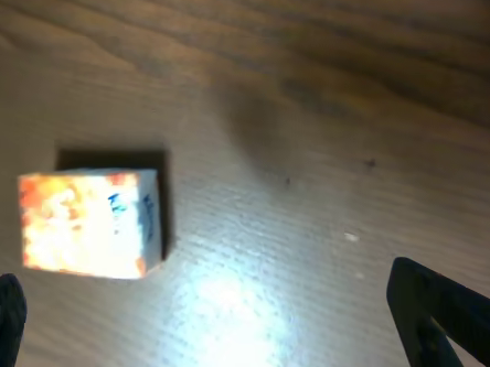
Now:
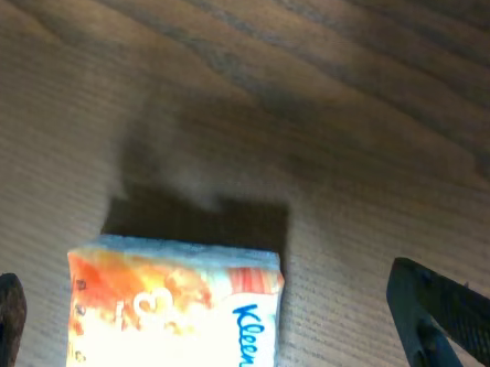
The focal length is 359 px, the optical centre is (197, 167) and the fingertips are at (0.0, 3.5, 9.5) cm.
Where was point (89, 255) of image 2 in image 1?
[30, 176]
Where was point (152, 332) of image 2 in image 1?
[64, 217]
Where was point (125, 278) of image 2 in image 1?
[48, 186]
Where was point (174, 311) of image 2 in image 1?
[75, 202]
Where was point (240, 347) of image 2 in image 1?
[113, 221]
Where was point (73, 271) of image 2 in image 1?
[19, 187]
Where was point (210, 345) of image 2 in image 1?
[96, 222]
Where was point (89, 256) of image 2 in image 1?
[29, 176]
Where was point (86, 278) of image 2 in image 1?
[26, 189]
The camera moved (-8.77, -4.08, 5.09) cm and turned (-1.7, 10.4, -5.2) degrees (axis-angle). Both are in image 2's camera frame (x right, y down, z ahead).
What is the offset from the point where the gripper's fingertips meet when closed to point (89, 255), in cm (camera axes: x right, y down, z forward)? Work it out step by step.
In image 1: (30, 176)
Lens distortion: small
Without the rotation = (30, 176) rotated by (1.7, -10.4, 5.2) degrees = (-57, 146)
Parallax in x = -57 - 89 = -146 px
Pixels from centre = -57 - 197 = -254 px
Depth = (focal length * move right - pixels from centre * move ahead) / parallax = (359 * (-8.77) - (-254) * 5.09) / (-146) = (-3148.43 - (-1292.86)) / (-146) = -1855.57 / (-146) = 12.7 cm
Right of the camera = (x - centre x) * depth / focal length = (89 - 197) * 12.7 / 359 = -3.8 cm
Down from the camera = (y - centre y) * depth / focal length = (255 - 167) * 12.7 / 359 = 3.1 cm
Offset = (right, down, depth) - fingertips = (-3.8, 3.1, 12.7) - (0.0, 3.5, 9.5) = (-3.8, -0.4, 3.2) cm
Would closing now pinch that exact spot? no
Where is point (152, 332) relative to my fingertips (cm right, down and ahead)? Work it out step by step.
In image 1: (64, 217)
Lens distortion: small
Without the rotation = (64, 217) rotated by (1.7, -10.4, 5.2) degrees = (-20, 194)
Parallax in x = -20 - 152 = -172 px
Pixels from centre = -20 - 197 = -217 px
Depth = (focal length * move right - pixels from centre * move ahead) / parallax = (359 * (-8.77) - (-217) * 5.09) / (-172) = (-3148.43 - (-1104.53)) / (-172) = -2043.9 / (-172) = 11.9 cm
Right of the camera = (x - centre x) * depth / focal length = (152 - 197) * 11.9 / 359 = -1.5 cm
Down from the camera = (y - centre y) * depth / focal length = (332 - 167) * 11.9 / 359 = 5.5 cm
Offset = (right, down, depth) - fingertips = (-1.5, 5.5, 11.9) - (0.0, 3.5, 9.5) = (-1.5, 2.0, 2.4) cm
Would closing now pinch that exact spot? no
